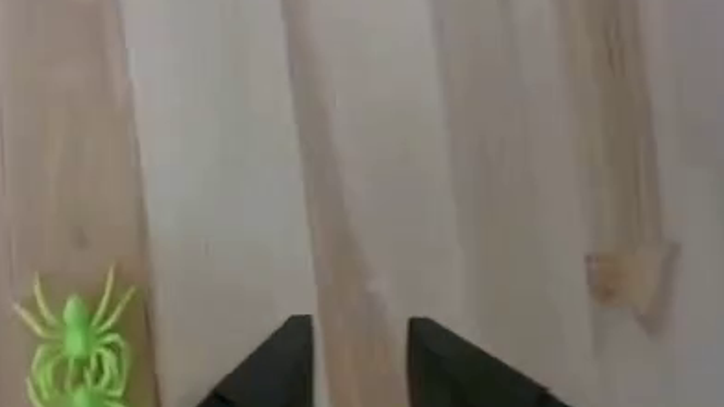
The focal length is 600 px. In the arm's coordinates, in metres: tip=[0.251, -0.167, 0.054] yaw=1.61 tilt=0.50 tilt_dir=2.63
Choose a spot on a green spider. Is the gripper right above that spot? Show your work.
Green spider: pixel (78, 337)
Going straight down, the gripper lands at: (286, 322)
Offset right in the image ≈ -0.054 m
Offset up in the image ≈ -0.003 m
Image right, in the arm's axes = (cos(yaw), sin(yaw)) = (cos(1.61), sin(1.61)) = (-0.039, 0.999)
Image up, in the arm's axes = (-sin(yaw), cos(yaw)) = (-0.999, -0.039)
Move = offset right × image right + offset up × image up = -0.054 × (-0.039, 0.999) + (-0.003) × (-0.999, -0.039) = (0.005, -0.054) m
Target = tip + move = (0.251, -0.167) + (0.005, -0.054) = (0.256, -0.221) m
Length of the move = √(0.005² + (-0.054)²) = 0.054 m
Lined up (within 0.02 m)? 0.054 ≥ 0.02, so no
